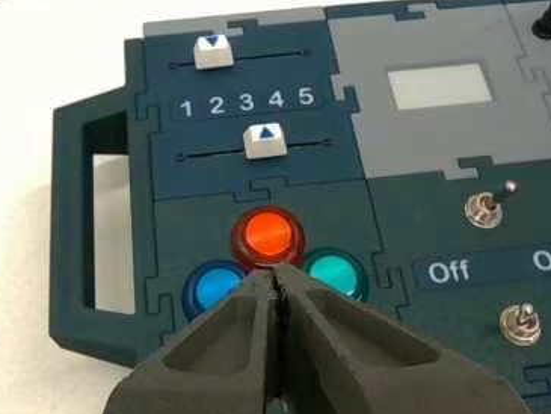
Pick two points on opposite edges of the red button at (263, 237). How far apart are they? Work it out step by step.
True span ≈ 3.1 cm
Edge pixels: (232, 241), (302, 232)
Span in pixels = √((302 − 232)² + (241 − 232)²) = 71 px
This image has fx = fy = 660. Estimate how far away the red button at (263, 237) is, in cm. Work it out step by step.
Distance from the camera = focal length × true span ÷ span in pixels = 660 × 3.1 ÷ 71 = 28.8 cm
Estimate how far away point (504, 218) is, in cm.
29.6
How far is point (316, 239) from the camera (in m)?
0.29
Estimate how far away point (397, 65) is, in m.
0.34
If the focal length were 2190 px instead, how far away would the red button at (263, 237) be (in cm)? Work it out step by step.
Distance from the camera = focal length × true span ÷ span in pixels = 2190 × 3.1 ÷ 71 = 95.6 cm
